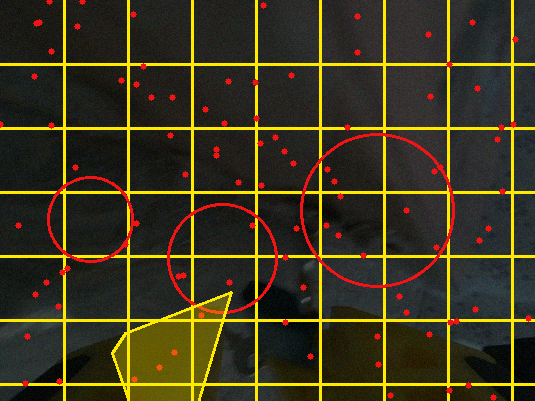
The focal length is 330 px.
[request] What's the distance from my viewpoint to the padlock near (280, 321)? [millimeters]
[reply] 91
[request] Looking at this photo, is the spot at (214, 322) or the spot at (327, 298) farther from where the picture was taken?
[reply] spot at (327, 298)
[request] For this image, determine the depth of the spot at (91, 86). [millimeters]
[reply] 90
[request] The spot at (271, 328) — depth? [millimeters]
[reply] 94
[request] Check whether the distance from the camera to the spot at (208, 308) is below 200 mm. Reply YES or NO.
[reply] YES
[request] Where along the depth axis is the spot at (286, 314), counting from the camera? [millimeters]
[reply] 93
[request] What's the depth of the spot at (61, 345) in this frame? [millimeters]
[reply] 100
